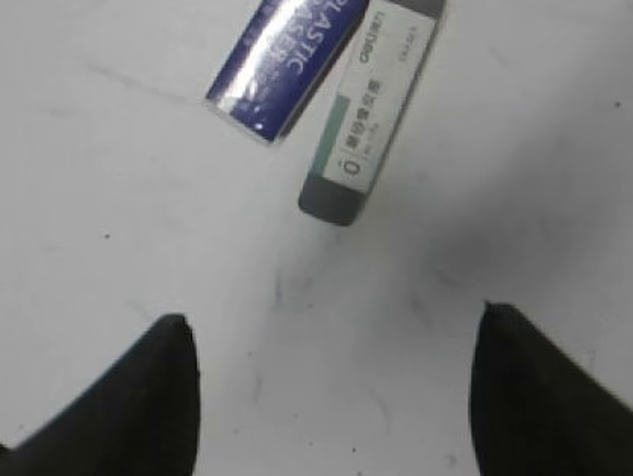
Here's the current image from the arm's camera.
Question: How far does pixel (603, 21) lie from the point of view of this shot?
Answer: 17 cm

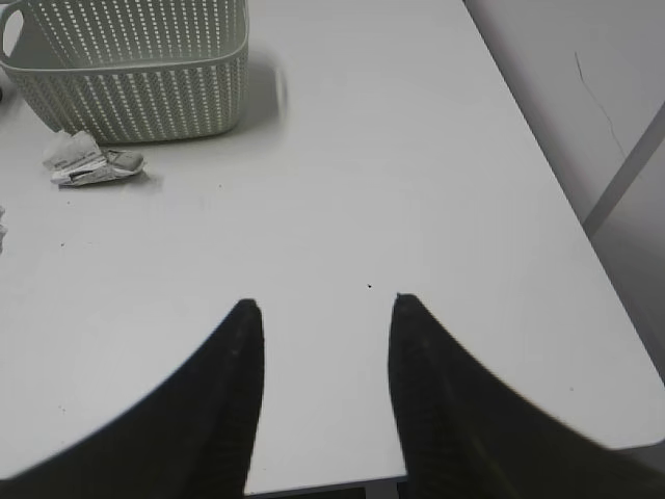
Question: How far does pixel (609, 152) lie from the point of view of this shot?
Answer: 44 cm

